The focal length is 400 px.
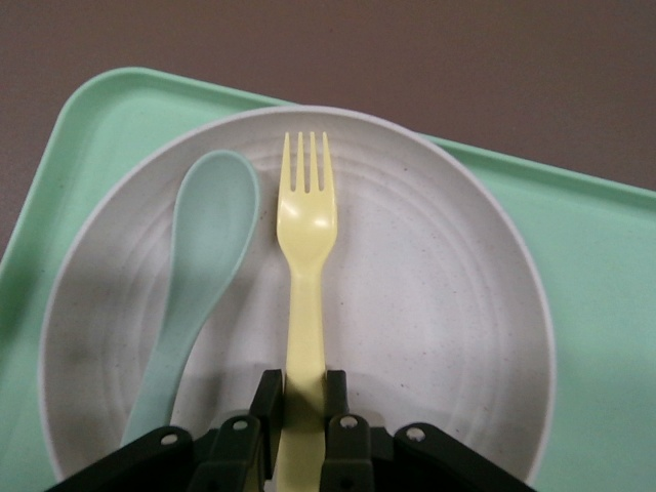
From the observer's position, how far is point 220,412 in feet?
0.547

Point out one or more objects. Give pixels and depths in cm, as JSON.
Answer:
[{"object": "plate", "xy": [431, 306], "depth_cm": 17.3}, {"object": "fork", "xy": [306, 256], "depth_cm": 16.6}]

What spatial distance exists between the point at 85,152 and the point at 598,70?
25.9 cm

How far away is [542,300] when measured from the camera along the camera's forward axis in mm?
155

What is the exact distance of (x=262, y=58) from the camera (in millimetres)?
203

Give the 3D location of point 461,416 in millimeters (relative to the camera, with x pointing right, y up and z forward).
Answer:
(54, -70, 163)

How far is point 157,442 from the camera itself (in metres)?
0.107

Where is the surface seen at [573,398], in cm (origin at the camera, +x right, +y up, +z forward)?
(10.7, -6.6, 17.2)

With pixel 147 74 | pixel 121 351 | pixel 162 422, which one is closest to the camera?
pixel 162 422

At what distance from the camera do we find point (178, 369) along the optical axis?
144 millimetres

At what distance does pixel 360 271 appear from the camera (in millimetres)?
176

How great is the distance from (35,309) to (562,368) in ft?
0.782

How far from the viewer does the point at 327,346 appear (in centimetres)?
17.1

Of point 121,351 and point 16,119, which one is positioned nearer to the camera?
point 121,351

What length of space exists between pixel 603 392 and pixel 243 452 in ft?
0.522

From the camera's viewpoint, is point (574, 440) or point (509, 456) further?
point (574, 440)

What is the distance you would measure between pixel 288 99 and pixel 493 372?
15.8cm

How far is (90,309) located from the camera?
161mm
